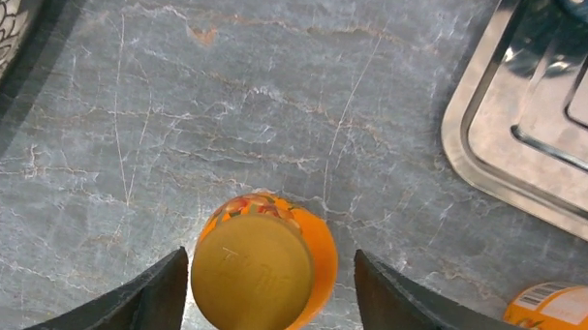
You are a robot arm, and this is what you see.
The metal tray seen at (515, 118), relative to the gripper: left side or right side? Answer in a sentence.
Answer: Compared with the jaws, the metal tray seen at (515, 118) is off to the right.
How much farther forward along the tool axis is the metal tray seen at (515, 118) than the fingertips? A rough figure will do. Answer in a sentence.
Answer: The approach-axis offset between the TCP and the metal tray seen at (515, 118) is 11cm.
